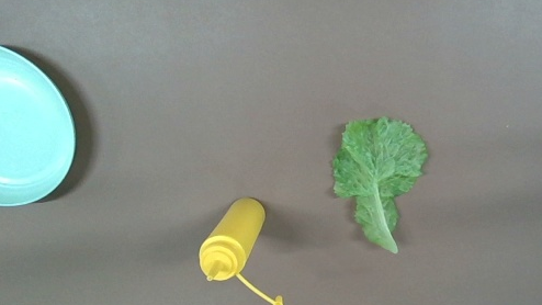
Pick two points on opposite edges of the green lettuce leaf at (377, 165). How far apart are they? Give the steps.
Physical size: about 13.7 cm
Edges: (360, 222), (392, 120)
Apparent size = sqrt((392 - 360)^2 + (222 - 120)^2) = 107 px
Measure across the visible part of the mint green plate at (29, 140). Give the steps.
Physical size: about 17.6 cm
Edges: (28, 60), (28, 202)
Apparent size = 202 - 60 = 142 px
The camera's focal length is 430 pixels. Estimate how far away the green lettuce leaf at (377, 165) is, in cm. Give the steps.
Depth = focal length * physical size / apparent size = 430 * 13.7 / 107 = 55.1 cm
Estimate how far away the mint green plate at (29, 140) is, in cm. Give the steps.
Depth = focal length * physical size / apparent size = 430 * 17.6 / 142 = 53.3 cm
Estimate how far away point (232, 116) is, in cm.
52.9
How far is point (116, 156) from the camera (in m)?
0.541
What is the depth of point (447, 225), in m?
0.571
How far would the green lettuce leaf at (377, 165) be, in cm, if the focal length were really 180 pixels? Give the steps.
Depth = focal length * physical size / apparent size = 180 * 13.7 / 107 = 23.0 cm
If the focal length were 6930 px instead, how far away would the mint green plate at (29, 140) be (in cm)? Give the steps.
Depth = focal length * physical size / apparent size = 6930 * 17.6 / 142 = 858.9 cm
